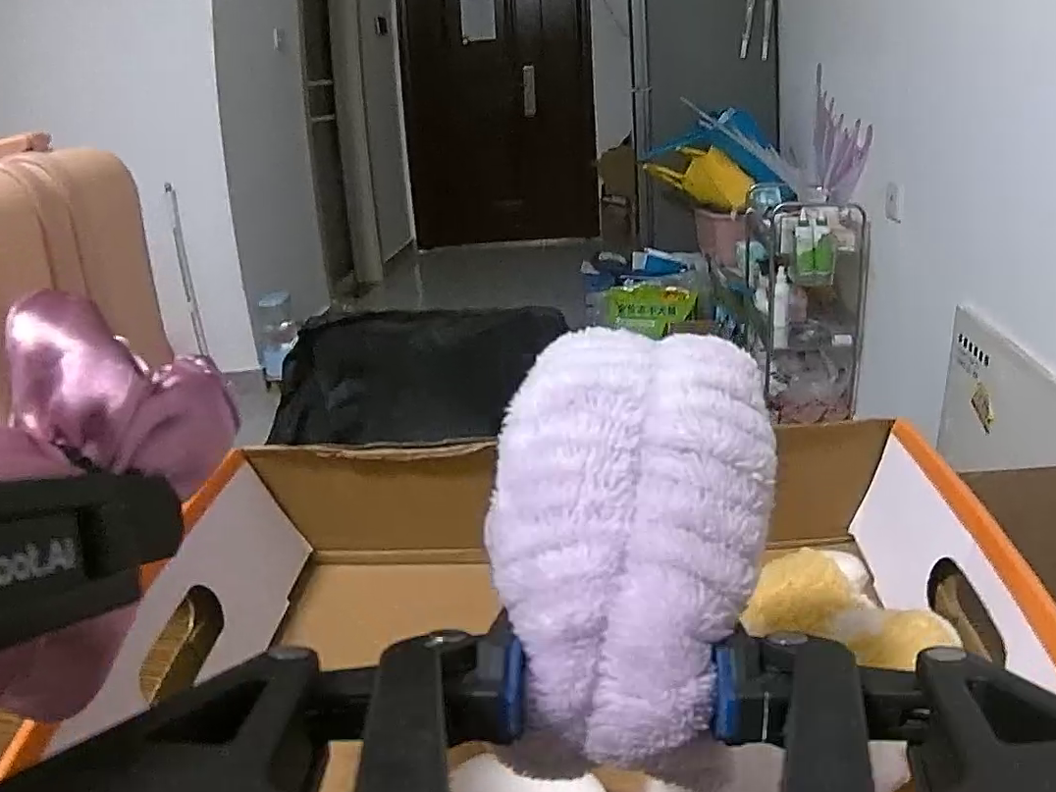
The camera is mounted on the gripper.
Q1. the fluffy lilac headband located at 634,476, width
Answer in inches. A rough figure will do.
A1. My estimate is 2 in.

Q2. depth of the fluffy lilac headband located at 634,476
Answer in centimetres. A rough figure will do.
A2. Estimated at 12 cm.

